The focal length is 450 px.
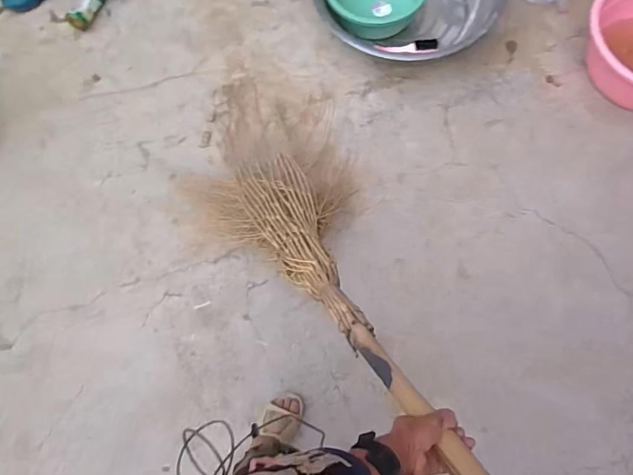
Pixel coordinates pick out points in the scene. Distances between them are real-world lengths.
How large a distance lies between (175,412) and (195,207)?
0.586 metres

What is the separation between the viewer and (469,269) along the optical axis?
1.258 m

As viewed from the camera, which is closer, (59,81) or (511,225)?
(511,225)

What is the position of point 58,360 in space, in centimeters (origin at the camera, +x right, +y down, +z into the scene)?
(-71.1, 34.0, 129.6)

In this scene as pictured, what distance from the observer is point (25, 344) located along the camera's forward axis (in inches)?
51.65

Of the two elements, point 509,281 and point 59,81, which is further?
point 59,81

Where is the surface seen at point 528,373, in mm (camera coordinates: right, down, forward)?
(595, 382, 1207)

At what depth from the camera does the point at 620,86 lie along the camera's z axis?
134.7cm

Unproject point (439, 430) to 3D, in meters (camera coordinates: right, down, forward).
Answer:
(0.151, 0.237, 0.536)

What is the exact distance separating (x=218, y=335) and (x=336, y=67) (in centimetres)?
95.9

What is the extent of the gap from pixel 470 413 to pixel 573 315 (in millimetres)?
415

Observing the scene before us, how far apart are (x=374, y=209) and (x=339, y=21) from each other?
682 millimetres

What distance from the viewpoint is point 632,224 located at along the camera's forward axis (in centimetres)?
123.6

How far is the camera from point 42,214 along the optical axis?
4.783ft

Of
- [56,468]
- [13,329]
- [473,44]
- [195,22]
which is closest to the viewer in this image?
[56,468]

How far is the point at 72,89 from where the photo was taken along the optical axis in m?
1.545

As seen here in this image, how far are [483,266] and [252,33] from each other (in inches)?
44.02

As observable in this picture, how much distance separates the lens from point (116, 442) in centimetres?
122.1

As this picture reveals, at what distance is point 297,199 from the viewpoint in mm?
1212

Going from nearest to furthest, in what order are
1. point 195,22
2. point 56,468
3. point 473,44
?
point 56,468, point 473,44, point 195,22

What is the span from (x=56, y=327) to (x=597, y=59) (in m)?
1.824

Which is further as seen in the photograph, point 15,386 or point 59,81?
point 59,81

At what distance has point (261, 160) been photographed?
138.1 centimetres
